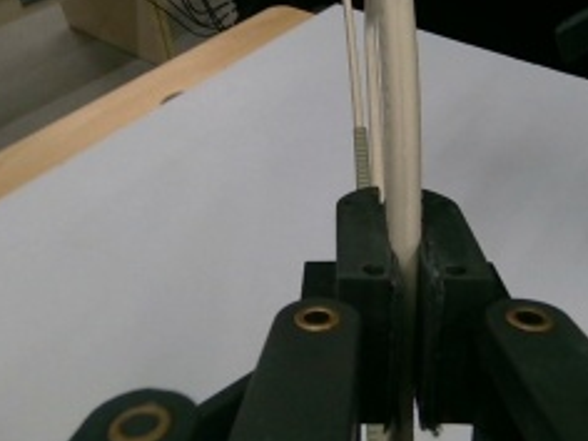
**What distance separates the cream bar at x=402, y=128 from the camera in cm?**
Around 8.3 cm.

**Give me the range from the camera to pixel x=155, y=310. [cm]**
Around 37.1 cm.

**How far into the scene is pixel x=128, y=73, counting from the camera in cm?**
Around 181.9 cm.

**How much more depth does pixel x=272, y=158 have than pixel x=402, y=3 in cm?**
Around 39.4 cm.

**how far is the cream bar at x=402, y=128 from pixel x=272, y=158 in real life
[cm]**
Around 39.6 cm.

